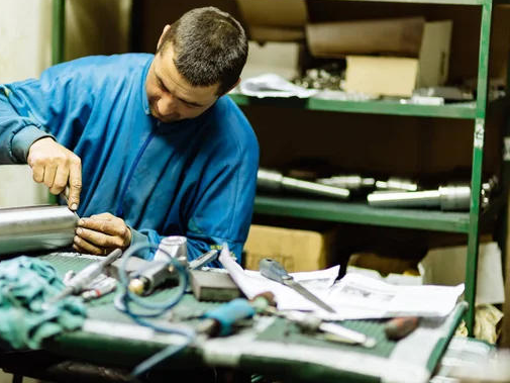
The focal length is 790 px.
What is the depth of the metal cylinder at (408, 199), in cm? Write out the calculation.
Edge pixels: (366, 198), (440, 198)
Real span ≈ 24.6 cm
Apparent span = 440 - 366 = 74 px
Depth = focal length · real span / apparent span = 790 · 24.6 / 74 = 262.6 cm
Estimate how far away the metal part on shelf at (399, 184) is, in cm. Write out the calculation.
Edge pixels: (375, 183), (417, 184)
Real span ≈ 14.6 cm
Apparent span = √((417 - 375)² + (184 - 183)²) = 42 px
Depth = focal length · real span / apparent span = 790 · 14.6 / 42 = 274.6 cm
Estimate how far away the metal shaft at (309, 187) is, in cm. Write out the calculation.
Edge pixels: (257, 177), (350, 194)
Real span ≈ 33.6 cm
Apparent span = √((350 - 257)² + (194 - 177)²) = 95 px
Depth = focal length · real span / apparent span = 790 · 33.6 / 95 = 279.4 cm
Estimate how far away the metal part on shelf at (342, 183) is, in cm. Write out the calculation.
Edge pixels: (316, 181), (375, 181)
Real span ≈ 21.2 cm
Apparent span = 375 - 316 = 59 px
Depth = focal length · real span / apparent span = 790 · 21.2 / 59 = 283.9 cm
